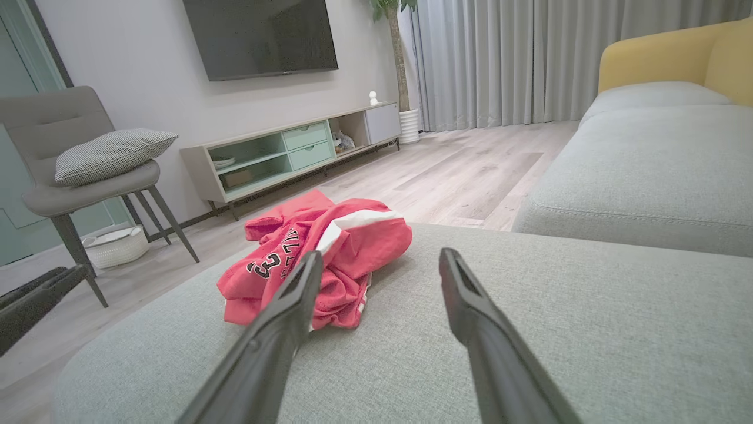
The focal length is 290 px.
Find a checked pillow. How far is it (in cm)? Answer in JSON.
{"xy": [111, 154], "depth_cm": 115.8}
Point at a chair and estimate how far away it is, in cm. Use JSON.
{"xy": [53, 118], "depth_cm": 124.2}
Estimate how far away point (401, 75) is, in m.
3.121
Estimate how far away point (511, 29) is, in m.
2.925
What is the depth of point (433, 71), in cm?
358.4
